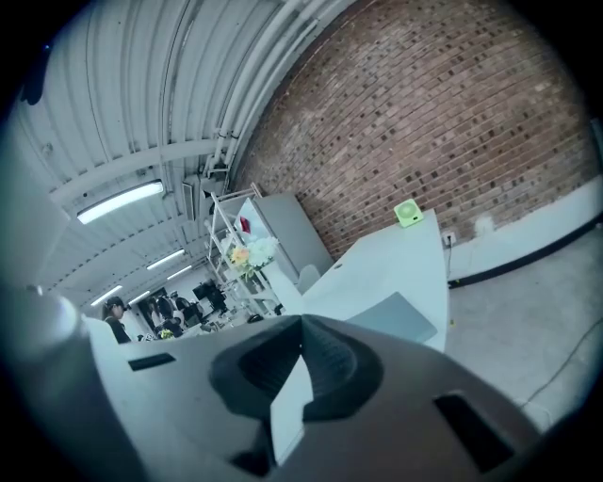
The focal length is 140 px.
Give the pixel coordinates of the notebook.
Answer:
[399,315]

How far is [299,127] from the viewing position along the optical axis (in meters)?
1.225

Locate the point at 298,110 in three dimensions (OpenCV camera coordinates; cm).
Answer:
(-3.9, -132.9, 113.5)

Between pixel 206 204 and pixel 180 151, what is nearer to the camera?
pixel 180 151

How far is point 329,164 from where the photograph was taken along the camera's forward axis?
4.017 feet

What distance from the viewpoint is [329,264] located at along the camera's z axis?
1.537 meters

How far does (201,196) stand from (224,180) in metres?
0.551

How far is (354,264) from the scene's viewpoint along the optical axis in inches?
29.17

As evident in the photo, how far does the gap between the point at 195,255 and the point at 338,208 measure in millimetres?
4703

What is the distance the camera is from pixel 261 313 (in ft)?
7.412

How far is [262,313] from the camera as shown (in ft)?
7.405

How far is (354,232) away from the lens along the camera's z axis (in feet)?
4.454

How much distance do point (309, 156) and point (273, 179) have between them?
24.58 inches

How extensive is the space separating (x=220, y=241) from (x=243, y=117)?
2.013 m

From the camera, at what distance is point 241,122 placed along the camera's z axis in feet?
4.375

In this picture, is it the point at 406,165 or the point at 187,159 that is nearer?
the point at 406,165

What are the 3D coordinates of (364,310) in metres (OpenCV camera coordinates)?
(0.182, 0.199, 0.376)

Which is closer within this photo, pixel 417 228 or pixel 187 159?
pixel 417 228
